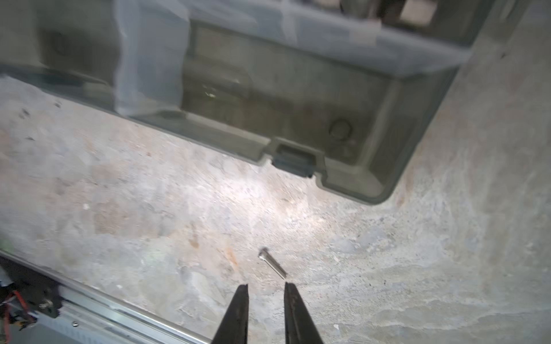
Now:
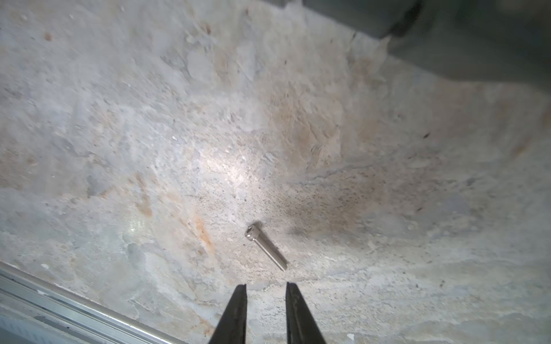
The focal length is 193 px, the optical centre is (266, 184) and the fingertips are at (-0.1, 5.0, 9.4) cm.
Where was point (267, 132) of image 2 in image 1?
[267, 197]
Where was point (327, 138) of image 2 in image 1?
[299, 199]
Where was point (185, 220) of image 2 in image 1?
[220, 249]
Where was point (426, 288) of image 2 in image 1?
[376, 286]
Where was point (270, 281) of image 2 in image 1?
[276, 288]
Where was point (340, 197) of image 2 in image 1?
[312, 231]
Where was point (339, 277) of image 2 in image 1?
[320, 281]
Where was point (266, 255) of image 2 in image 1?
[272, 269]
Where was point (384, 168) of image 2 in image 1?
[334, 214]
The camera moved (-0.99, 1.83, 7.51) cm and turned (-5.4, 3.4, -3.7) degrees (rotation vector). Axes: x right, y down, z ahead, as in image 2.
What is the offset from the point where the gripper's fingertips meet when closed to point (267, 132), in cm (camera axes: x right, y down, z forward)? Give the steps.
In image 1: (267, 197)
Lens distortion: small, but non-square pixels can throw off triangulation
Depth by eye ≈ 9.4 cm
Right of the camera ≈ 0.0 cm
Down from the camera ≈ -2.4 cm
Offset = (right, down, depth) - fingertips = (0.0, -2.4, 9.4) - (-0.1, 5.0, 9.4) = (0.1, -7.4, 0.0) cm
Between the fingers? no
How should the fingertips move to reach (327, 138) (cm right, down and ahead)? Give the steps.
In image 1: (299, 199)
Lens distortion: small, but non-square pixels can throw off triangulation
Depth by eye ≈ 9.0 cm
Right of the camera ≈ 2.9 cm
Down from the camera ≈ -2.0 cm
Offset = (right, down, depth) - fingertips = (2.9, -2.0, 9.0) - (-0.1, 5.0, 9.4) = (3.0, -7.0, -0.4) cm
Between the fingers? no
